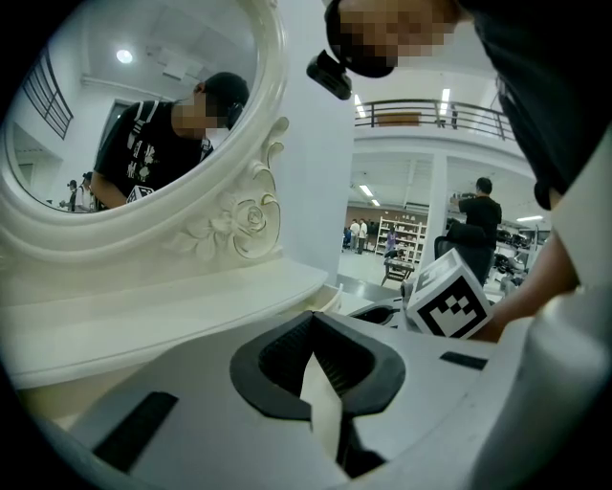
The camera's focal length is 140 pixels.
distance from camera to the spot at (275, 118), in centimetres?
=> 22.4 centimetres
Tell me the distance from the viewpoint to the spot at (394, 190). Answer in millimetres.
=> 3540 millimetres
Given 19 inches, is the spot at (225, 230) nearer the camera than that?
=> yes
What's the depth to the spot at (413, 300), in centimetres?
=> 11.4 centimetres
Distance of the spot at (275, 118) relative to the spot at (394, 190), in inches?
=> 170.4 inches
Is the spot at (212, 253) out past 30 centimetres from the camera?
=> no
